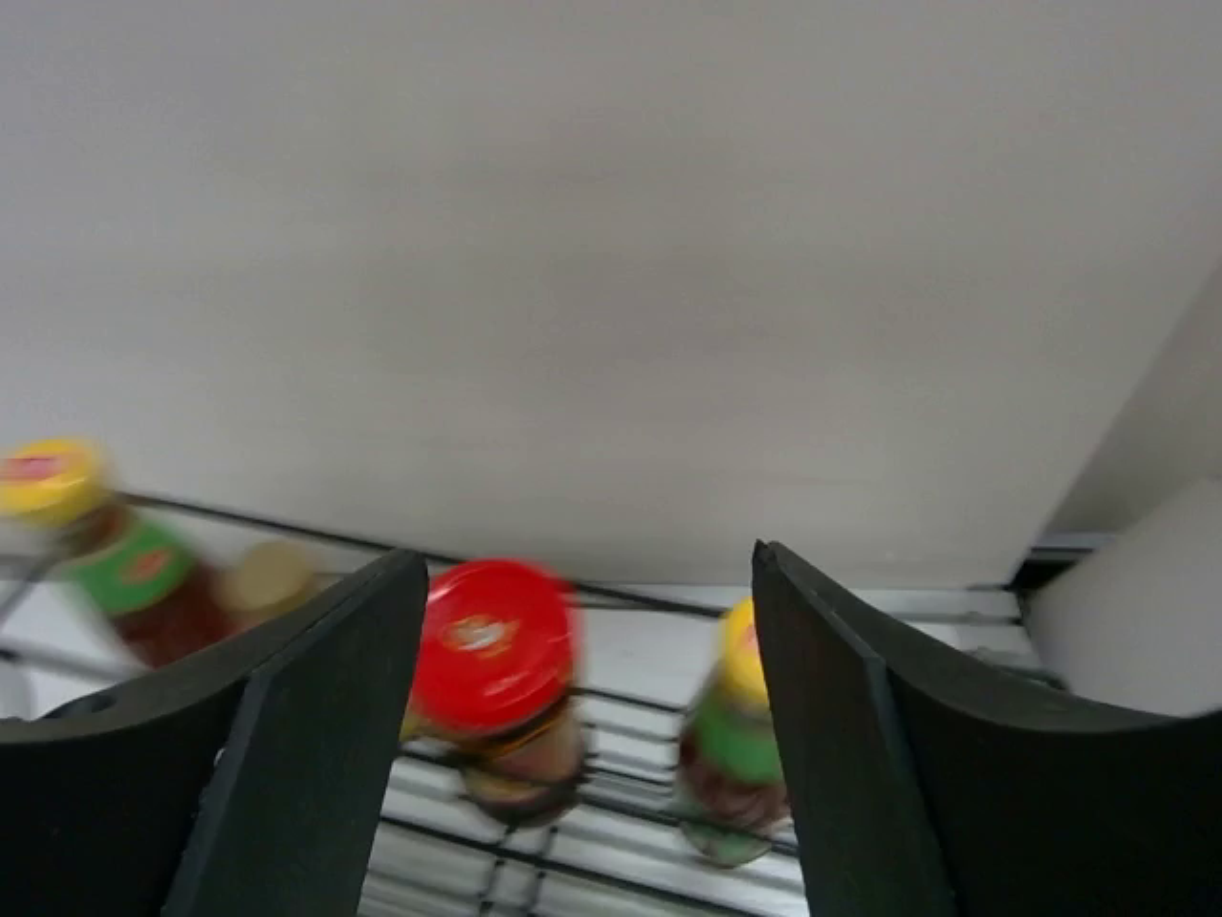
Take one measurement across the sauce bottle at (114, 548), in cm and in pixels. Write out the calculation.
Real size ≈ 3.3 cm
Opposite edges: (75, 584), (147, 518)
Size in pixels = √((147 − 75)² + (584 − 518)²) = 98 px
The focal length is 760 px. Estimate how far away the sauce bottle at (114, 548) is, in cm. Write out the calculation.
Depth = focal length × real size ÷ size in pixels = 760 × 3.3 ÷ 98 = 25.6 cm
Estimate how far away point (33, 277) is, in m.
0.417
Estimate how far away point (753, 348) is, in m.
0.418
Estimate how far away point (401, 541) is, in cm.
58.5
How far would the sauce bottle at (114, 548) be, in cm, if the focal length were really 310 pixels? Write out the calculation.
Depth = focal length × real size ÷ size in pixels = 310 × 3.3 ÷ 98 = 10.4 cm
